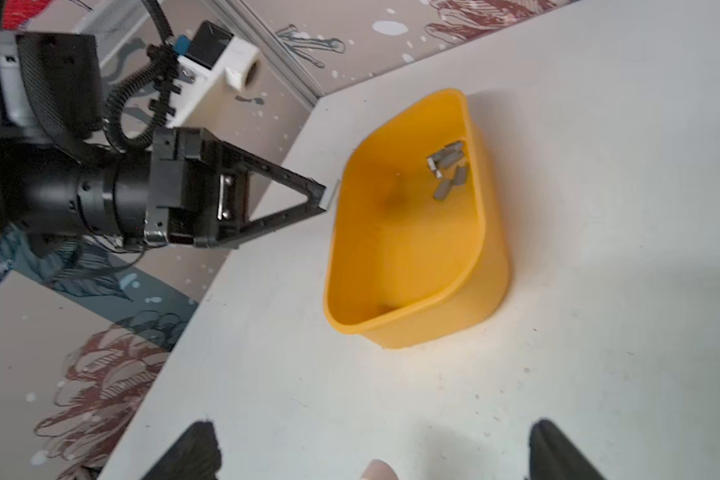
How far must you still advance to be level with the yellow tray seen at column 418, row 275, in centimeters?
~28.1 centimeters

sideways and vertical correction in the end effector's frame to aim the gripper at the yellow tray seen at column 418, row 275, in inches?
2.0 inches right / 6.7 inches down

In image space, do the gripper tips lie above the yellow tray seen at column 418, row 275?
no

